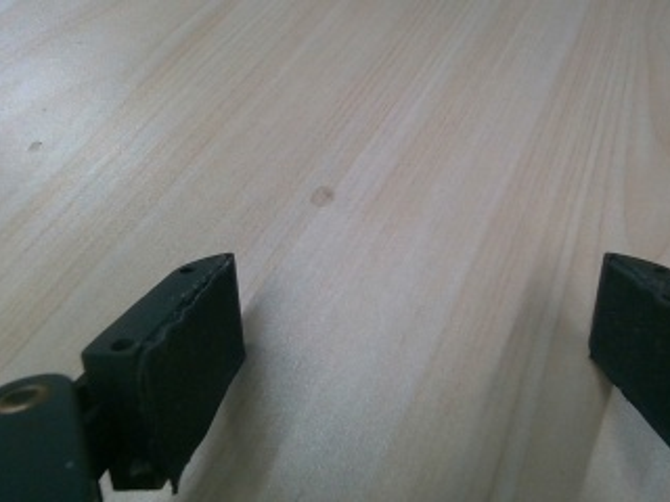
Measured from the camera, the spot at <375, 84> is 14.1 cm away.
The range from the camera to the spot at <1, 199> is 12.7 cm.
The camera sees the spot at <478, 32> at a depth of 15.0 cm.
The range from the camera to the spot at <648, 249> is 10.8 cm.
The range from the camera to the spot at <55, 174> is 13.1 cm.
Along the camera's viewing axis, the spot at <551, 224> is 11.3 cm out.
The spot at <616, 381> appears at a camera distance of 8.6 cm.
